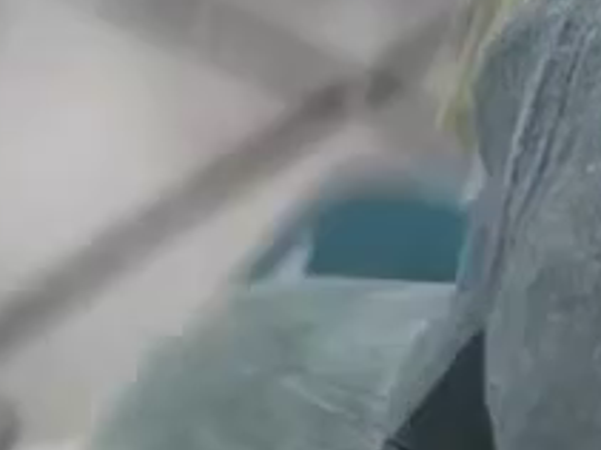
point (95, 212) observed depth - 2.18 m
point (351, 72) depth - 2.57 m
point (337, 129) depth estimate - 2.39 m
